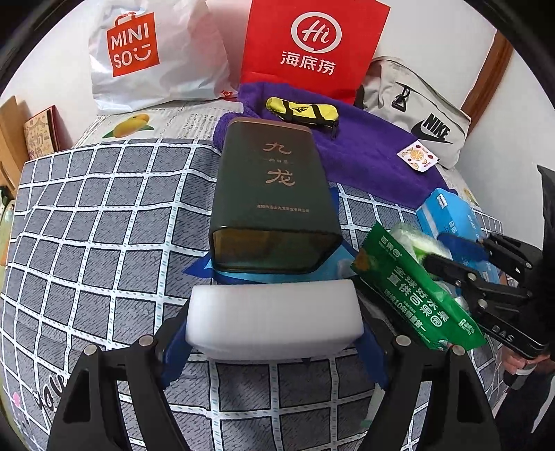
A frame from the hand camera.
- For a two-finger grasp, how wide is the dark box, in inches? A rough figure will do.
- Approximately 3 inches
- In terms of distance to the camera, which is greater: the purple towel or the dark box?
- The purple towel
